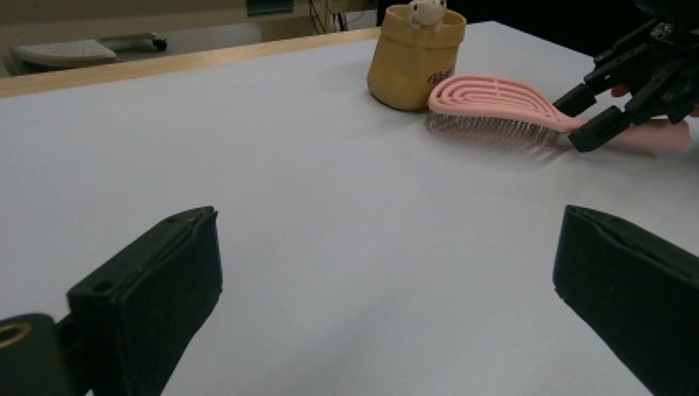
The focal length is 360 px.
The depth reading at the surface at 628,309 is 7.2 centimeters.
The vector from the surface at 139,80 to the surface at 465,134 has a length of 30.9 centimeters.
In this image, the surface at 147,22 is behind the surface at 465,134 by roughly 90.7 centimeters.
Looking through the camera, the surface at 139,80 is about 33.7 centimeters away.
